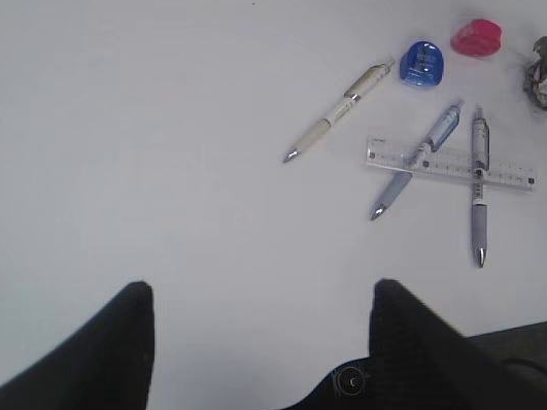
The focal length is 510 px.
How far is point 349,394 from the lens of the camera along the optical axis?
1.386 ft

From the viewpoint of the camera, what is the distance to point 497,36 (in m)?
0.48

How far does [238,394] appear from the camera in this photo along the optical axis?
404mm

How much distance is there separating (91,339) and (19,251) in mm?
350

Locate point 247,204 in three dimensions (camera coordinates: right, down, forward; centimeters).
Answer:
(-2.2, 0.0, 43.5)

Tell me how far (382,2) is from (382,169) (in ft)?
0.56

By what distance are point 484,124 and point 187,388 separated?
35.2 centimetres

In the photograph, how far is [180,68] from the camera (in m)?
0.45

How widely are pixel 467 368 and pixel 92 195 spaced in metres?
0.38

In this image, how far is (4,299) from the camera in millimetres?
389

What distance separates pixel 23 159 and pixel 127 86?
0.348 ft

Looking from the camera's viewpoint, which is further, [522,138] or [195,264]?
[522,138]

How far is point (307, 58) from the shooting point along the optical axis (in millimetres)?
473

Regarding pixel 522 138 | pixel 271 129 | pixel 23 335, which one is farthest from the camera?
pixel 522 138

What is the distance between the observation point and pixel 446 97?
1.605 feet

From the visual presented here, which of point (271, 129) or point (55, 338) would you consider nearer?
point (55, 338)

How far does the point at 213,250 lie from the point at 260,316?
0.216 feet

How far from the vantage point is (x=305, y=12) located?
483 millimetres

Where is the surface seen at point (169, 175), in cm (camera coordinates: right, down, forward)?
(-8.9, -2.5, 42.9)

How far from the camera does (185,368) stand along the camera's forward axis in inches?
15.81

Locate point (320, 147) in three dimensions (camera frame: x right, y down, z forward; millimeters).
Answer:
(43, -52, 457)

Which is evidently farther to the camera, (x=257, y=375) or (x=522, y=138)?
(x=522, y=138)

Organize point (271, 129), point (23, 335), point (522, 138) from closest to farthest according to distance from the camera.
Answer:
point (23, 335) < point (271, 129) < point (522, 138)
